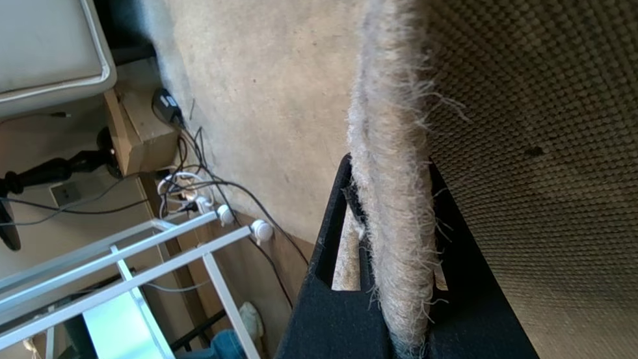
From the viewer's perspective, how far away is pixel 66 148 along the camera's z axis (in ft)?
5.504

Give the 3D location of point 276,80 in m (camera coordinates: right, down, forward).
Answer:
(-0.075, -0.169, 0.722)

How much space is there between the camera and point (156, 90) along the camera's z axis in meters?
1.309

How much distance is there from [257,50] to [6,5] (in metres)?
0.718

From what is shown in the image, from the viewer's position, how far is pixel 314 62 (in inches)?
23.91

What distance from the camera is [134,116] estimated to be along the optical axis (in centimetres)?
127.9

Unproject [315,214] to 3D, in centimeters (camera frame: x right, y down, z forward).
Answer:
(-0.9, 6.7, 77.9)

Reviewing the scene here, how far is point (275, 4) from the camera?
0.638 m

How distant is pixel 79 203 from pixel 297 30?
1.540m

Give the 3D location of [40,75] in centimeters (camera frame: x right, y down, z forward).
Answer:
(-69.2, -26.0, 107.4)

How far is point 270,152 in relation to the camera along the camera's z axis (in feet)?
2.757

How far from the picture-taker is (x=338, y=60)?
1.836 ft

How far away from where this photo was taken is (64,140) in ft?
5.406

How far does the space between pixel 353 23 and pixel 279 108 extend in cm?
26.9

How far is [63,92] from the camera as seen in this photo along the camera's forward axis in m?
1.107
